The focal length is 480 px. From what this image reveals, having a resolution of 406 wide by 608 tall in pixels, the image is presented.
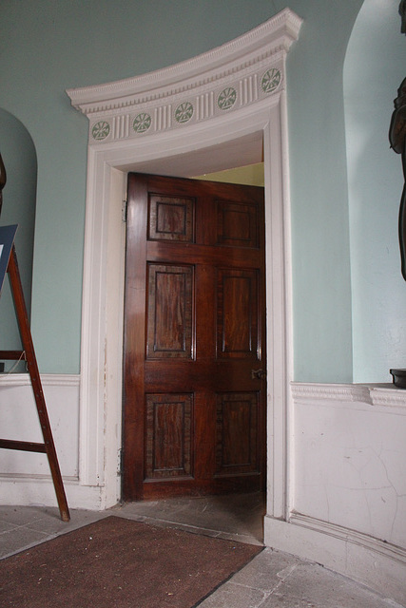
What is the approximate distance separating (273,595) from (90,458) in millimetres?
1457

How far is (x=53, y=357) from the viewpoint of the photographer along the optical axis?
3041mm

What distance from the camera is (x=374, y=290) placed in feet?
7.23

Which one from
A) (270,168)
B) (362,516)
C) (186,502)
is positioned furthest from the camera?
(186,502)

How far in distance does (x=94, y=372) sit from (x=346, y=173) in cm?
185

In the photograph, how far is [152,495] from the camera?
120 inches

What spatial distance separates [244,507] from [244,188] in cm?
214

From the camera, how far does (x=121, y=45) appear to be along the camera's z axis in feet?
10.3

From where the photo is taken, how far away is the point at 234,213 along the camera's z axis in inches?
133

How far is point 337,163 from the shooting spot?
2.29 metres

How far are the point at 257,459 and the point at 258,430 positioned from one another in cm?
19

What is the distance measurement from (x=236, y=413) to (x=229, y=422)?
73 mm

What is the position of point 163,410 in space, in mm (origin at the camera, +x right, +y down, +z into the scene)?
(-262, 703, 3129)

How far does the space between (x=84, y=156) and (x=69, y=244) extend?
1.95 ft

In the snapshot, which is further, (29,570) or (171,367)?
(171,367)

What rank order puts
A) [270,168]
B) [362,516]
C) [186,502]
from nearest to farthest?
[362,516], [270,168], [186,502]

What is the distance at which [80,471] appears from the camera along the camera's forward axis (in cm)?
292

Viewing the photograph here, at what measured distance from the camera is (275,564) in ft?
7.00

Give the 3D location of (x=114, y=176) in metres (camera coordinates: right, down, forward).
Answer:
(-0.59, -0.85, 3.15)

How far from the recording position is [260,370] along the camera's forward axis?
10.7 ft

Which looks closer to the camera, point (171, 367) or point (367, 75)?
point (367, 75)

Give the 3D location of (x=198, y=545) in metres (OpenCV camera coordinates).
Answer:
(-0.02, 1.19, 2.34)
